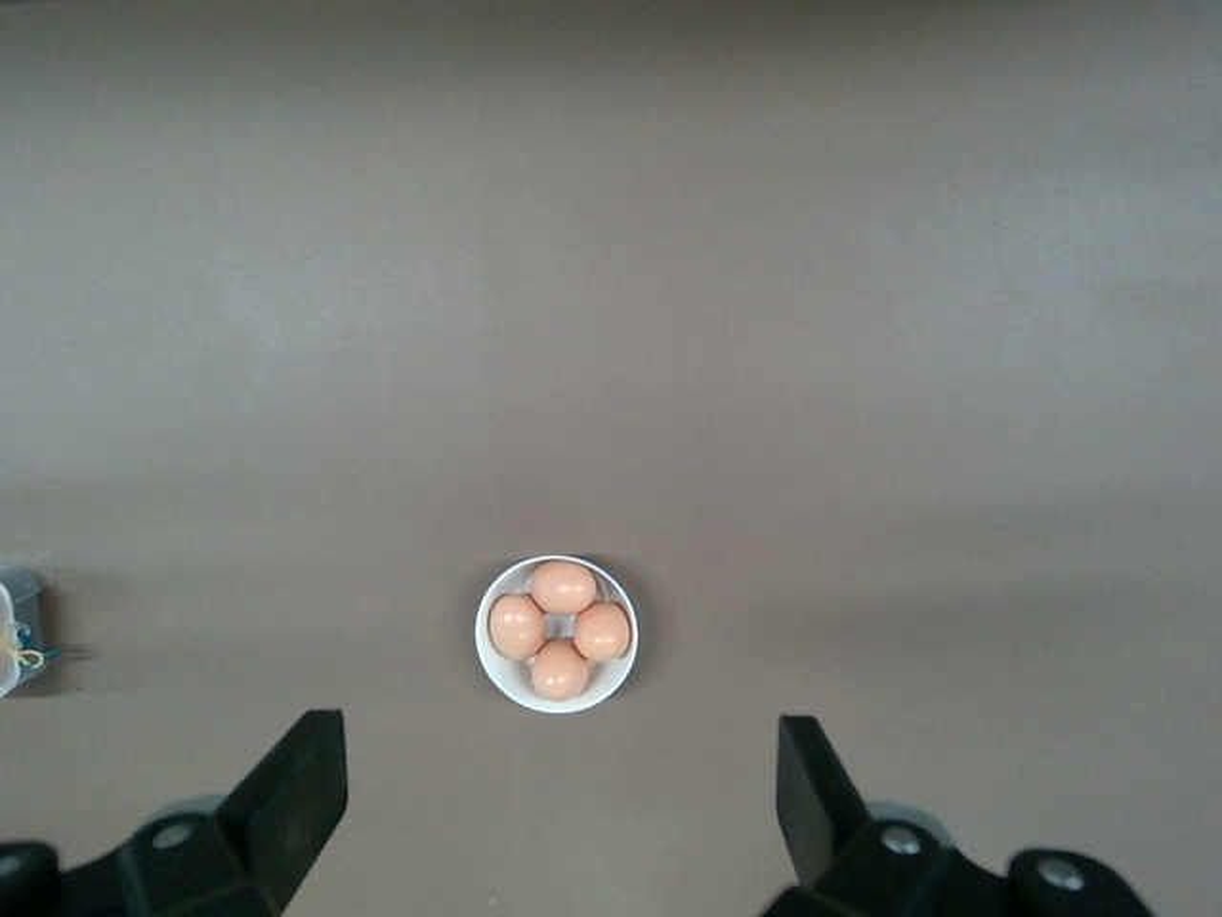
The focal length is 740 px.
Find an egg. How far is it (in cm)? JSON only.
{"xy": [562, 583], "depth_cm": 53.4}
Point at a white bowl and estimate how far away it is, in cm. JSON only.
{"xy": [510, 677], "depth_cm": 55.4}
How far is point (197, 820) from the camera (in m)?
0.113
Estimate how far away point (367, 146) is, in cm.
55.2
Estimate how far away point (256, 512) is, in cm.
58.9
